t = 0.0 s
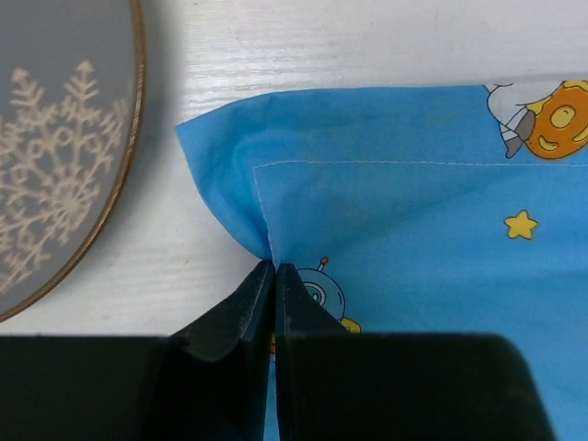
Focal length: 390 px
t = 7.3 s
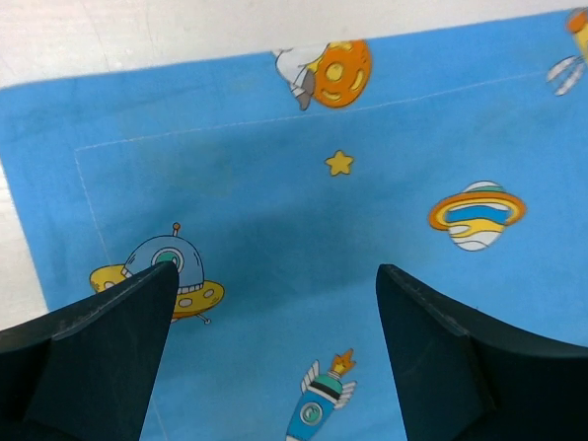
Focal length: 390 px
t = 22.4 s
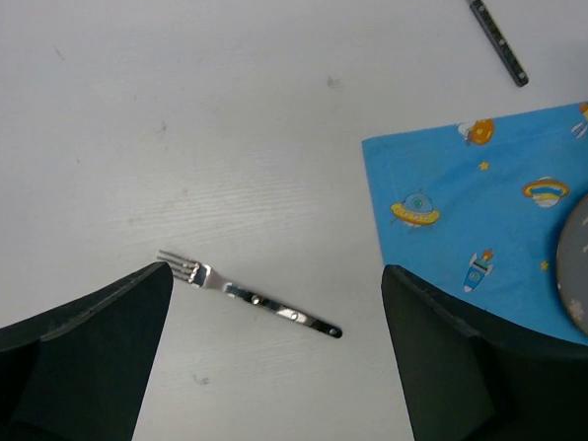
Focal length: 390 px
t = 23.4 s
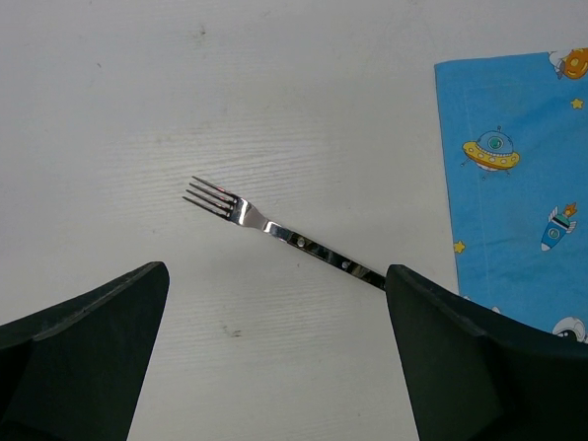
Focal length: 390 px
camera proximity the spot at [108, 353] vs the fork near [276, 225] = The spot at [108, 353].
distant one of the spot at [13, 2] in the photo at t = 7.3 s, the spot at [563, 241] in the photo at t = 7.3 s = The spot at [563, 241] in the photo at t = 7.3 s.
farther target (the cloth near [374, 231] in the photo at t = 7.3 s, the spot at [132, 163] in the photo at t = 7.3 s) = The cloth near [374, 231] in the photo at t = 7.3 s.
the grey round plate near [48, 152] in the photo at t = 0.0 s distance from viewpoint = 5.5 inches.
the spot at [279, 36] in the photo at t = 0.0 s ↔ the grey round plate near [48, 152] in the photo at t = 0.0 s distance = 3.7 inches.
